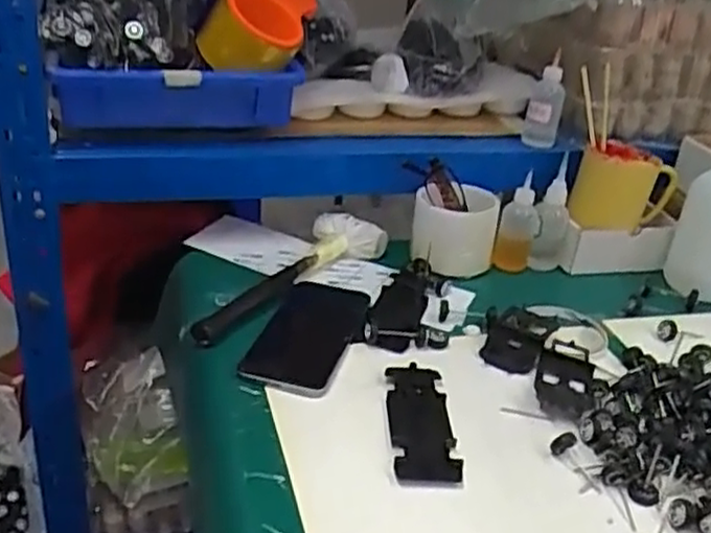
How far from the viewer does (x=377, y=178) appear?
0.840m

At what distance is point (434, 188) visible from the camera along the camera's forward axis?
0.802 m

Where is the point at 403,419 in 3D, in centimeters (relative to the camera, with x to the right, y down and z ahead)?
(3.6, 11.5, 57.3)

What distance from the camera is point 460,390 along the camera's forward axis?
2.011ft

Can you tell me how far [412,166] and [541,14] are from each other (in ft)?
0.741

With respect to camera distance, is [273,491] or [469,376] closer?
[273,491]

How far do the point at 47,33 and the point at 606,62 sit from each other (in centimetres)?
58.6

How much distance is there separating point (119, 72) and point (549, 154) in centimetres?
45.3

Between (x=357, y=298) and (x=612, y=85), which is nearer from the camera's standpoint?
(x=357, y=298)

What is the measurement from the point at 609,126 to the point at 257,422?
0.557 meters

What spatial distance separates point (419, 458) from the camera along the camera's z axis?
0.538 metres

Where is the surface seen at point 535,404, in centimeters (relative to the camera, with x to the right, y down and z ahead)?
(14.6, 11.2, 61.5)

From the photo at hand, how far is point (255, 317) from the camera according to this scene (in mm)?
685

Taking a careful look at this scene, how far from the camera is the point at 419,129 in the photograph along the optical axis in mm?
896

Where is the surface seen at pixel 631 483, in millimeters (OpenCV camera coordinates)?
(192, 151, 531)

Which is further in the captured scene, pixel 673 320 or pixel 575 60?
pixel 575 60

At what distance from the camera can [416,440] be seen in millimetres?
551

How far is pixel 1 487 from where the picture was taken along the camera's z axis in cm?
120.0

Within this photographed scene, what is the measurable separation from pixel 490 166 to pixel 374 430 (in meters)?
0.401

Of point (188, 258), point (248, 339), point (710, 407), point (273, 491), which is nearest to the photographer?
point (273, 491)

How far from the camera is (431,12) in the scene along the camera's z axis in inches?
35.98

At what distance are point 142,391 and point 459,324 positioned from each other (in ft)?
1.250

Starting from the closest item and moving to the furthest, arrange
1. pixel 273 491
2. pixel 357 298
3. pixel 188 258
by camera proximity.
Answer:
pixel 273 491 < pixel 357 298 < pixel 188 258
